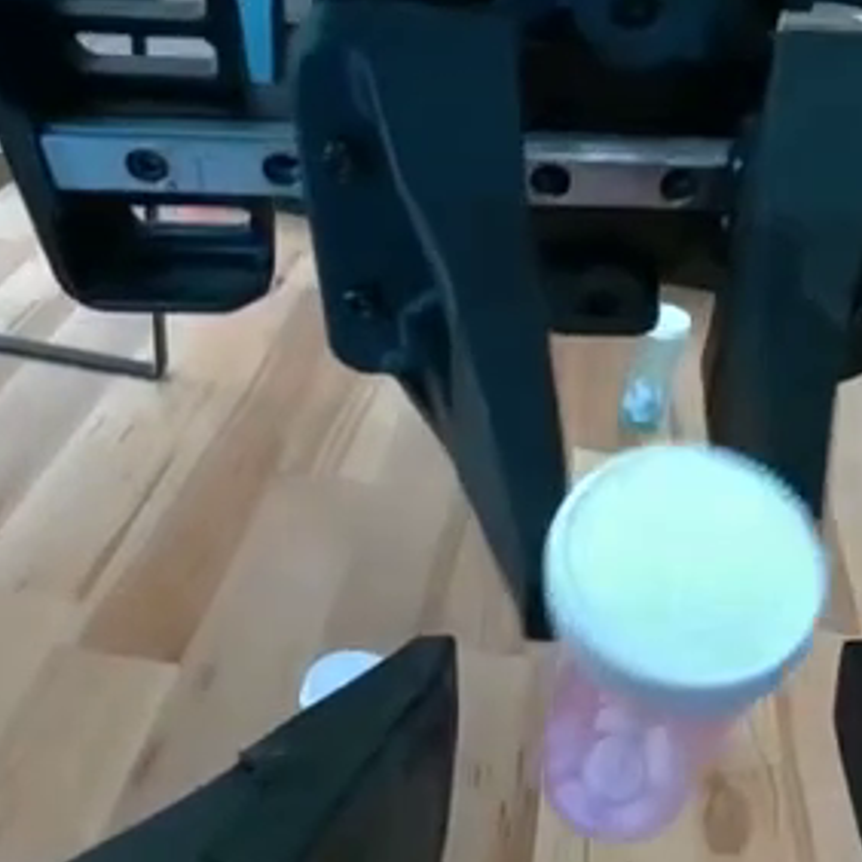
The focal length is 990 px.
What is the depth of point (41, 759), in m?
0.321
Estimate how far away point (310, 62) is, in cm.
12.3
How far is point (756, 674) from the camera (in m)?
0.085
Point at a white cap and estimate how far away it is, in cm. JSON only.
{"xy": [686, 557], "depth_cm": 8.7}
